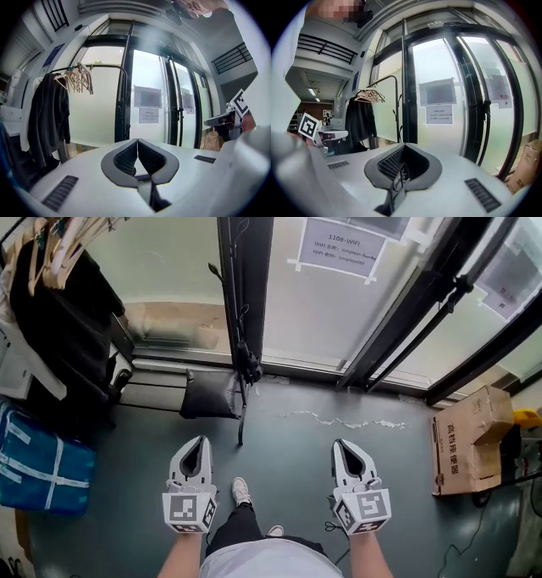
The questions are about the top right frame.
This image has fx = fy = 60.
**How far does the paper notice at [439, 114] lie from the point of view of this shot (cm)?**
It's roughly 68 centimeters from the lens.

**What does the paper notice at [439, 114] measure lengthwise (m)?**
Probably 0.29 meters.

